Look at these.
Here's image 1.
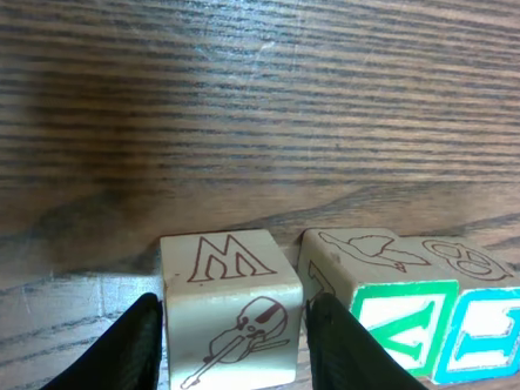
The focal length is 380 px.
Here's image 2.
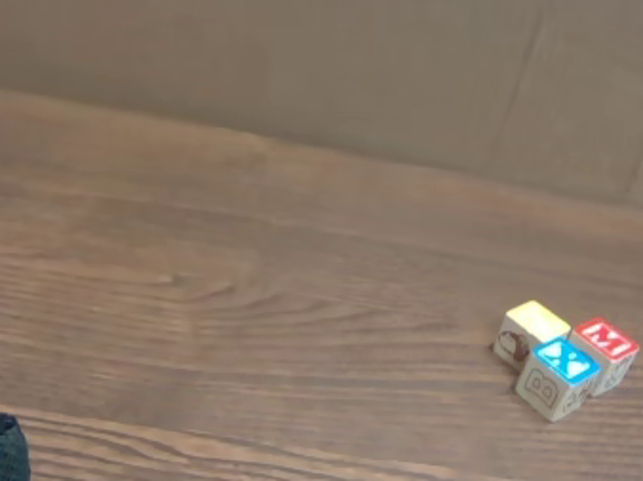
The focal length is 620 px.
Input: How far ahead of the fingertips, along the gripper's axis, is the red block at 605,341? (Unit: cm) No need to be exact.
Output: 23 cm
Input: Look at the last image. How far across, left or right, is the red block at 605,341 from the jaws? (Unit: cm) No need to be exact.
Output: right by 16 cm
